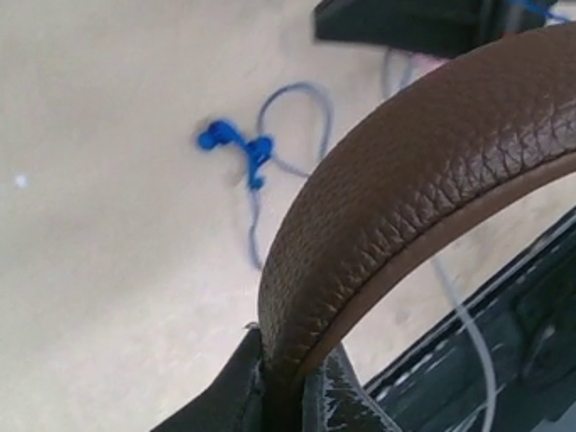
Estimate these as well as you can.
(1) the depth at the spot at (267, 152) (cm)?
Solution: Its depth is about 46.5 cm.
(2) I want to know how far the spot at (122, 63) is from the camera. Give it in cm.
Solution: Approximately 42.9 cm.
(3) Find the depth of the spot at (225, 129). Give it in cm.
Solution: Roughly 44.6 cm from the viewpoint.
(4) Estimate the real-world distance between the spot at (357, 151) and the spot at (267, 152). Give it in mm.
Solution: Just about 348 mm.
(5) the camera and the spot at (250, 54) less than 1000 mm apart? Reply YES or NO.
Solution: YES
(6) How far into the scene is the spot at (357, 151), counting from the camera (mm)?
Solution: Close to 119 mm.
